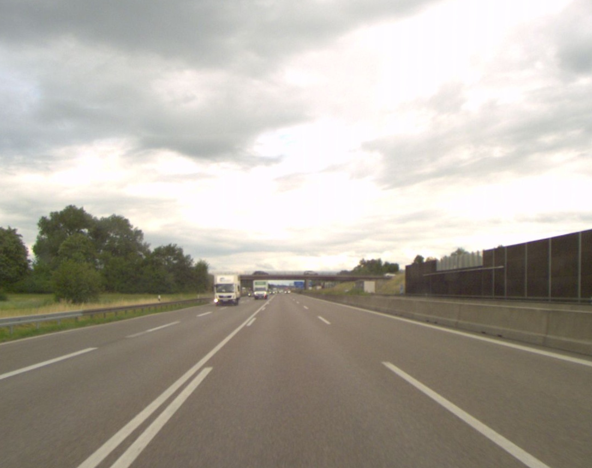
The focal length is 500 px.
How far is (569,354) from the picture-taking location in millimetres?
10897

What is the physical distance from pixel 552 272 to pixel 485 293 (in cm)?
1640

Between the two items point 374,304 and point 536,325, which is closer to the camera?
point 536,325

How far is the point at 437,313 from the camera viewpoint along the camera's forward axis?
2062 cm

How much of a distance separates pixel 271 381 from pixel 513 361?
5.44m

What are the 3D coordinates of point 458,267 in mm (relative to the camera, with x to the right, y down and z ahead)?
(24937, 5597, 78241)

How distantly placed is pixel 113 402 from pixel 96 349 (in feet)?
25.0

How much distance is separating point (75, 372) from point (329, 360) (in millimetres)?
5587

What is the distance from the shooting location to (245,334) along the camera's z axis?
18.0 m

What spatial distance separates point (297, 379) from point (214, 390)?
1.66 meters

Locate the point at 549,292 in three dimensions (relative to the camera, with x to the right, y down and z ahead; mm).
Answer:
(25726, 6234, 51499)

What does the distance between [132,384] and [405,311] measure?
19128 millimetres

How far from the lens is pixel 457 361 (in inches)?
416

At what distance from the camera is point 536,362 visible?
1039 cm

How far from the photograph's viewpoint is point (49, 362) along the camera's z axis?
11.7m

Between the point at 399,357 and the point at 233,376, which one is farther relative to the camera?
the point at 399,357

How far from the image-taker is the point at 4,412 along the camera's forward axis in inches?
264

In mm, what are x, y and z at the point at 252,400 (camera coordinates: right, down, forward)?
(-669, 2531, 7247)

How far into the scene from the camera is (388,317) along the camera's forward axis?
25.8 metres

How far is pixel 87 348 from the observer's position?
14438mm

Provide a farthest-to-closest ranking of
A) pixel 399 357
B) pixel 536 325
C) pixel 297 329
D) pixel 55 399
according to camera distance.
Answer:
pixel 297 329
pixel 536 325
pixel 399 357
pixel 55 399

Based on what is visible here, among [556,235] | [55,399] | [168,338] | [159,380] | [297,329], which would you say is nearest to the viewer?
[55,399]

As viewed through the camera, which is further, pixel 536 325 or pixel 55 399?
pixel 536 325
